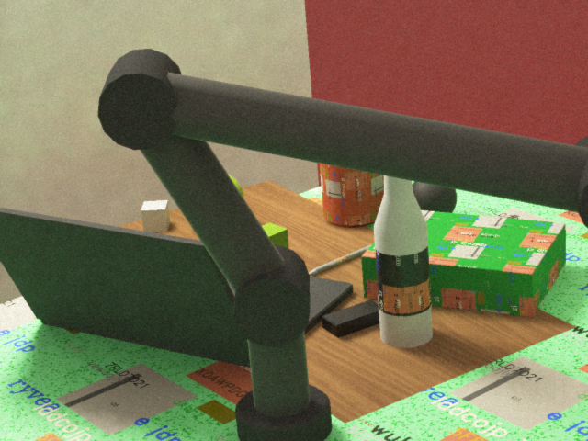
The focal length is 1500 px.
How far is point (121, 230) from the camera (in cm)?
159.6
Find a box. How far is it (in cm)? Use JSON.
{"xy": [486, 263], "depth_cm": 176.4}
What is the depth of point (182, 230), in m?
2.081
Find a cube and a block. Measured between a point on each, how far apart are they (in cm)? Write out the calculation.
Cube: at (155, 216), depth ≈ 207.3 cm
Block: at (352, 319), depth ≈ 174.4 cm
Gap across the image ≈ 28.6 cm
Depth gap = 207.3 − 174.4 = 32.9 cm
Straight-line distance = √(gap across the image² + depth gap²) = √(28.6² + 32.9²) = 43.6 cm
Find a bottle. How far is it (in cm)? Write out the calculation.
Position in the image: (402, 267)
Edges: (376, 262), (428, 260)
Apparent span = √((428 − 376)² + (262 − 260)²) = 52 px
Real span ≈ 5.9 cm
Depth = focal length × real span ÷ apparent span = 1500 × 5.9 ÷ 52 = 170.2 cm
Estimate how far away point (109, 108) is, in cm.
137.5
